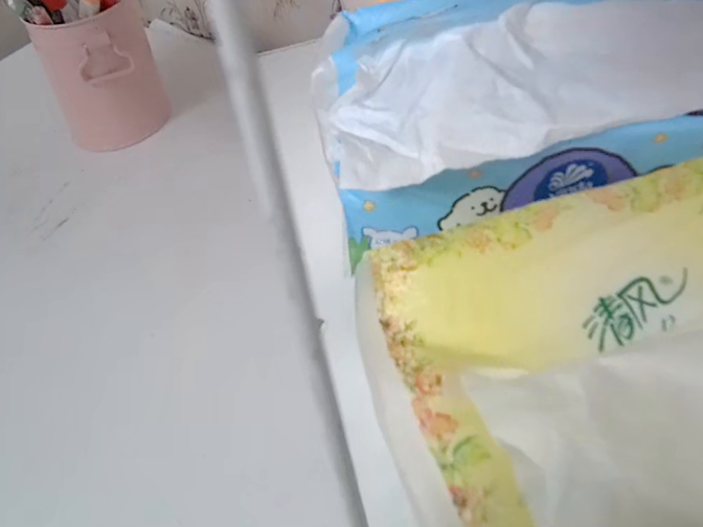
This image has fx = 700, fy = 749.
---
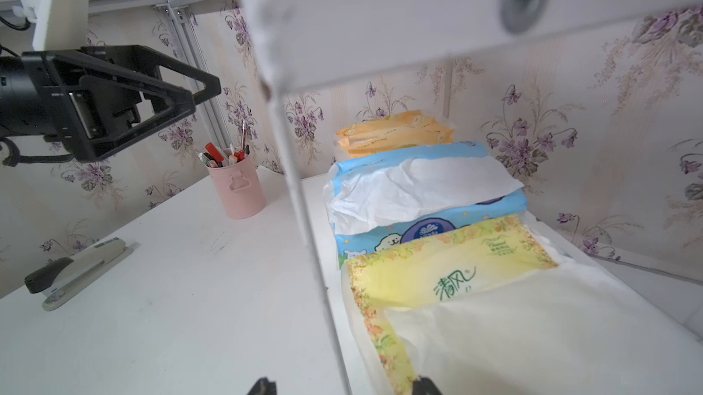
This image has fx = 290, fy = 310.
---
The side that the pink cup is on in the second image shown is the left.
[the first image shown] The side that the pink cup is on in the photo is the left.
